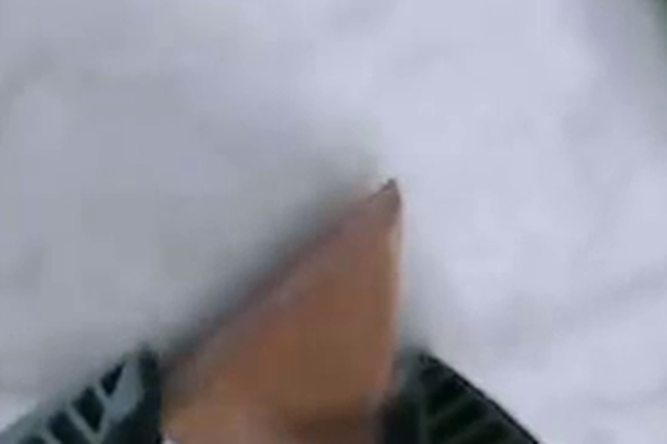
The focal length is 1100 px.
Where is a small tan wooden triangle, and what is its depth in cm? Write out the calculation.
Position in the image: (315, 332)
Edges: (170, 363), (394, 387)
Size in the image = sqrt((394 - 170)^2 + (387 - 363)^2) = 225 px
True size: about 2.3 cm
Depth = focal length * true size / size in the image = 1100 * 2.3 / 225 = 11.2 cm
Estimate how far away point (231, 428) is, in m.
0.113
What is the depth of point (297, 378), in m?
0.111
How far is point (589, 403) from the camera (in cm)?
12.1
